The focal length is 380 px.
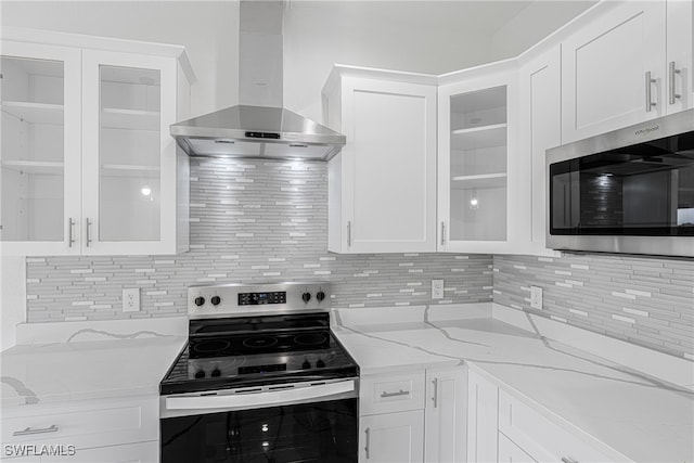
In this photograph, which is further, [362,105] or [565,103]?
[362,105]

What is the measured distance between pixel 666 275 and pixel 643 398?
46 cm

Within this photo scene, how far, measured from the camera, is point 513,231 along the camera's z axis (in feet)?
5.90

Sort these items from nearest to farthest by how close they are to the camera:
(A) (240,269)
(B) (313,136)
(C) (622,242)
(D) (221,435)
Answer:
(C) (622,242) → (D) (221,435) → (B) (313,136) → (A) (240,269)

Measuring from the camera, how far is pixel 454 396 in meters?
1.67

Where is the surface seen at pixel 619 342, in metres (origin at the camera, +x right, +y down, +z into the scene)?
(1.13, 0.46, 1.58)

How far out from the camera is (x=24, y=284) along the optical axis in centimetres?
179

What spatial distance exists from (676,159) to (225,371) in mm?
1603

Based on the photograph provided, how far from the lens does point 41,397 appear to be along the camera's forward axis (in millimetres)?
1288

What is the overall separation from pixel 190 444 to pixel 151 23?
6.57 feet

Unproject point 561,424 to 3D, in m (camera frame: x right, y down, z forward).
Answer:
(0.65, 0.58, 1.15)

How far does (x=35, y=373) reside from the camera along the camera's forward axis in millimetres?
1468

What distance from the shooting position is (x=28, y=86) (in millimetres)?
1568

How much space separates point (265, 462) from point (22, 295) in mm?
1381

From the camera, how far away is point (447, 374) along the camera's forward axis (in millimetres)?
1653

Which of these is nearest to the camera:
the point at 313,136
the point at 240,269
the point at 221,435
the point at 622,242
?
the point at 622,242

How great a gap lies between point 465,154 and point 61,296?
210 centimetres

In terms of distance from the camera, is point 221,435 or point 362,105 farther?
point 362,105

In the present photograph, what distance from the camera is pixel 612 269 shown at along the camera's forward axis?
163 centimetres

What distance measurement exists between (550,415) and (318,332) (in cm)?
119

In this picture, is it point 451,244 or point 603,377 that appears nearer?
point 603,377

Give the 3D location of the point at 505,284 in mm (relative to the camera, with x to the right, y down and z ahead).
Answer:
(966, 323, 2324)

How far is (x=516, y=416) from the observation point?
137cm
